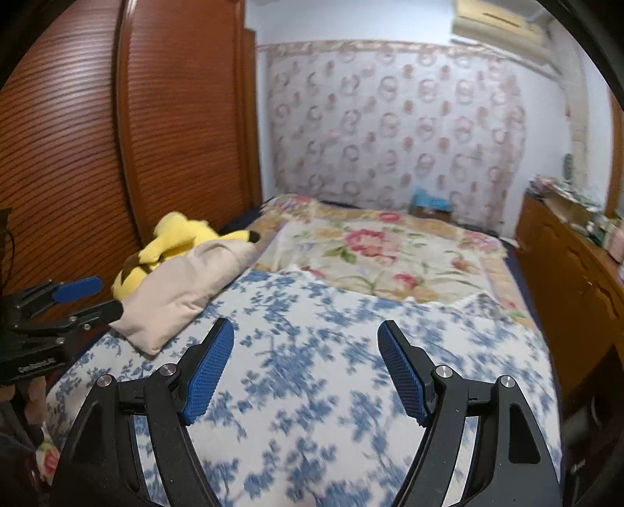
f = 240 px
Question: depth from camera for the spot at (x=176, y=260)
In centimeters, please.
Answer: 41.9 centimetres.

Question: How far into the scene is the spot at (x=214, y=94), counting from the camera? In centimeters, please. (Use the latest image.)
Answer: 90.3 centimetres.

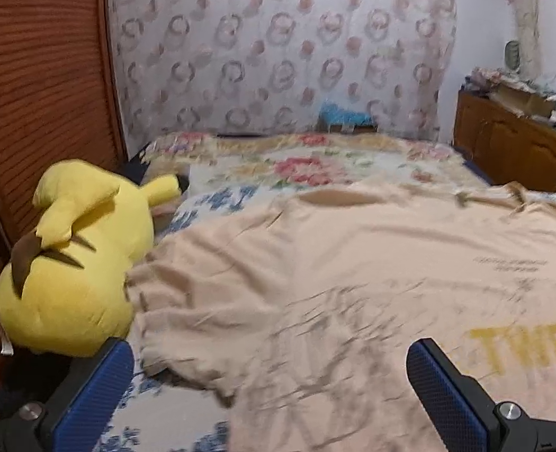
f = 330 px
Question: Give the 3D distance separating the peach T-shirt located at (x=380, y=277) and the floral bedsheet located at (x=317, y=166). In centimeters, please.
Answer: 98.5 centimetres.

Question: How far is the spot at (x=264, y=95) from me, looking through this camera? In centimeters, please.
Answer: 199.5 centimetres.

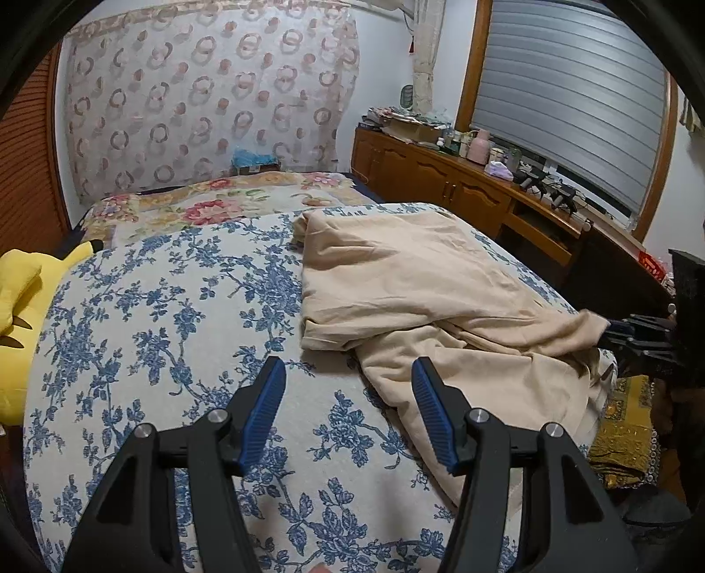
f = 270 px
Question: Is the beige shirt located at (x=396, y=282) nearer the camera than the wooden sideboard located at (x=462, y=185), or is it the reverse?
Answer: The beige shirt.

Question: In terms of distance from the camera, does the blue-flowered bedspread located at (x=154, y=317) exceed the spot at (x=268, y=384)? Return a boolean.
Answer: True

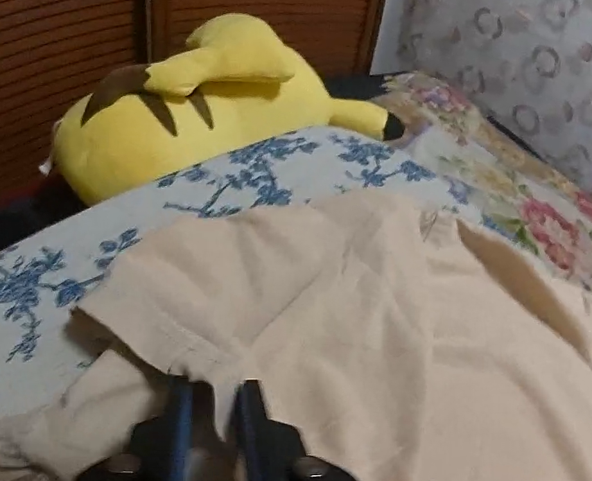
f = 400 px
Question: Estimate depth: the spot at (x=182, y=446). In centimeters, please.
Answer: 8.4 centimetres.

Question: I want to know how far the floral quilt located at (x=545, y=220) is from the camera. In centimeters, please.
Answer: 86.0 centimetres.

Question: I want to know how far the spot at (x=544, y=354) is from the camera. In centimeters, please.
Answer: 17.2 centimetres.

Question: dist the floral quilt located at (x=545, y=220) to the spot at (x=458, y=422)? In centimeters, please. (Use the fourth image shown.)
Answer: 93.3 centimetres.

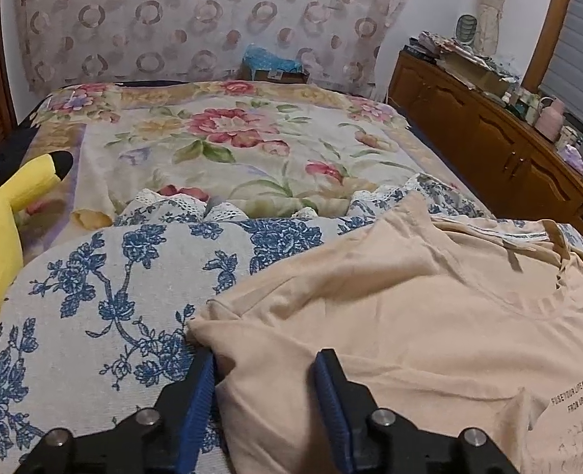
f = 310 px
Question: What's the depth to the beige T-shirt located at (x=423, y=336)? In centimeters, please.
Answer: 14.7 centimetres.

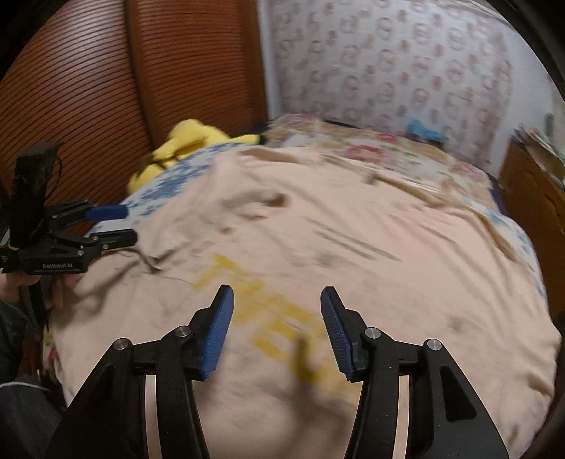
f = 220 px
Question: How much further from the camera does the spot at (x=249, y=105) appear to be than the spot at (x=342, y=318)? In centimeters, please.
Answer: 107.3 centimetres.

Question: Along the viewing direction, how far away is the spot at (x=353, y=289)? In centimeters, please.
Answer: 16.8 centimetres.

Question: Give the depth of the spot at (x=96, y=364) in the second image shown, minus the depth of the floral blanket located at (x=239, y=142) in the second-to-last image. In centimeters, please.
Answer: -71.7 centimetres.

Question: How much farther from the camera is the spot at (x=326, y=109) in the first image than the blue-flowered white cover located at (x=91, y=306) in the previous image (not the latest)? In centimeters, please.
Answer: 163.3 centimetres.

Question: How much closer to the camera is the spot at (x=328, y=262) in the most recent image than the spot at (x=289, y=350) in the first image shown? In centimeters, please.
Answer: 9.9 centimetres.

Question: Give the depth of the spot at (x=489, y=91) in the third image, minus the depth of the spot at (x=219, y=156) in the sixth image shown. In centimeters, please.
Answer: 101.3 centimetres.

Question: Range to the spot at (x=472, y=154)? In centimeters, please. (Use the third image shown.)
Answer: 148.0 centimetres.

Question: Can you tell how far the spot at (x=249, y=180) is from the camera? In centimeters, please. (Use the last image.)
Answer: 29.6 centimetres.

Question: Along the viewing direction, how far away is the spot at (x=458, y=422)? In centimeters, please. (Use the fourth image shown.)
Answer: 13.6 centimetres.

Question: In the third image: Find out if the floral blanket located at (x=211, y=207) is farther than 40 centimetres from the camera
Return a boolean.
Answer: True

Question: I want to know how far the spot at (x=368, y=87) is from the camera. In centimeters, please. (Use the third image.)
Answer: 182.8 centimetres.

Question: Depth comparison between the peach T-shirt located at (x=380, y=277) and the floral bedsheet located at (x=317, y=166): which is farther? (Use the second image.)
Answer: The floral bedsheet.

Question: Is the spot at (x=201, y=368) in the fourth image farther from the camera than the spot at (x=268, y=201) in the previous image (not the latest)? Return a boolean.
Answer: False

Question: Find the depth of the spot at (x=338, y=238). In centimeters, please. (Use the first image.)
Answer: 113.9 centimetres.

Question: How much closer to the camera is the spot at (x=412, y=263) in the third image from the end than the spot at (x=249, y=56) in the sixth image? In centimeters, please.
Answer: 78.4 centimetres.

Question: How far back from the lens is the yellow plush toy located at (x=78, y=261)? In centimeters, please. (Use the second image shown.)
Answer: 41.5 centimetres.

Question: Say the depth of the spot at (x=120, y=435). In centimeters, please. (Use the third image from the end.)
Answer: 10.2 centimetres.

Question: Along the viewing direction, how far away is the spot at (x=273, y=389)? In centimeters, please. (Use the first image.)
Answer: 23.9 centimetres.

